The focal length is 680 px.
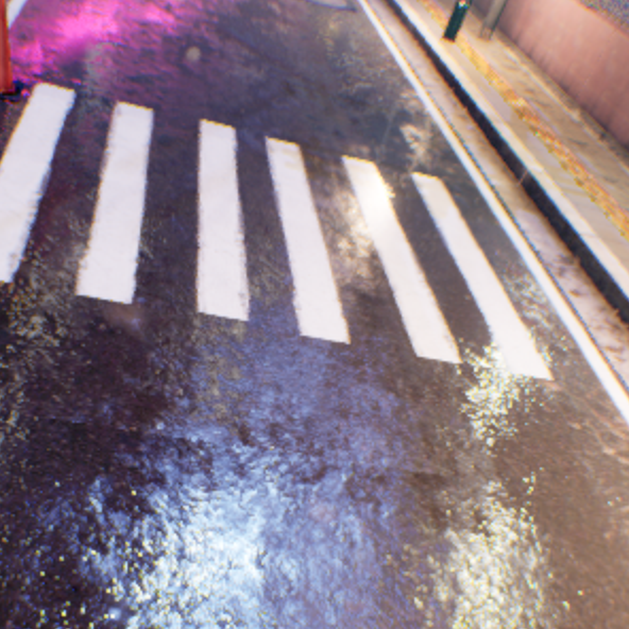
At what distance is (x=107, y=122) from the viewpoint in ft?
20.5

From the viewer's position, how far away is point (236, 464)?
340 centimetres

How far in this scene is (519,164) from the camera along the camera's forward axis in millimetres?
8247

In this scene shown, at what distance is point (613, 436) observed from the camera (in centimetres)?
474

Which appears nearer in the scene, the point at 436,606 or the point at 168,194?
the point at 436,606

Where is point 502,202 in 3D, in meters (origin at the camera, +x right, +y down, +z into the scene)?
(1.90, -1.08, 7.63)

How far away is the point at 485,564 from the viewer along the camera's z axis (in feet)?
11.2

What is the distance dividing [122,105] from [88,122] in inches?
24.4

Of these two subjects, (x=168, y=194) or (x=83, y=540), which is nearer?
(x=83, y=540)

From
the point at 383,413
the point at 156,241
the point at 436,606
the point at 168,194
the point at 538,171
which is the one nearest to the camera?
the point at 436,606

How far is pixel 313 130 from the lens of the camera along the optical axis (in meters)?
7.66

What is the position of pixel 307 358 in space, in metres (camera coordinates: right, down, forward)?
(-0.06, 0.30, 4.34)

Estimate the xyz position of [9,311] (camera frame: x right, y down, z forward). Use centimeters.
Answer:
(-176, -1, 378)

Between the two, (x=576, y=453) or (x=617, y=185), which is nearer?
(x=576, y=453)

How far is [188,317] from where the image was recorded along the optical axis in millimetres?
4279

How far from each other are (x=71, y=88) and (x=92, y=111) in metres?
0.49

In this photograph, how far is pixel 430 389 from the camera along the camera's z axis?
14.7ft

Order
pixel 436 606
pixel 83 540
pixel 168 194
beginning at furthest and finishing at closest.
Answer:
1. pixel 168 194
2. pixel 436 606
3. pixel 83 540

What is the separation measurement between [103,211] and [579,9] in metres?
9.29

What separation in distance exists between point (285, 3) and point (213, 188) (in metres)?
7.25

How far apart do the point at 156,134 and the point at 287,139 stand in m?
1.46

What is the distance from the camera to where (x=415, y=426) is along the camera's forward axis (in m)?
4.14

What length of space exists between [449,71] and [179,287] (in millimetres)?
7436
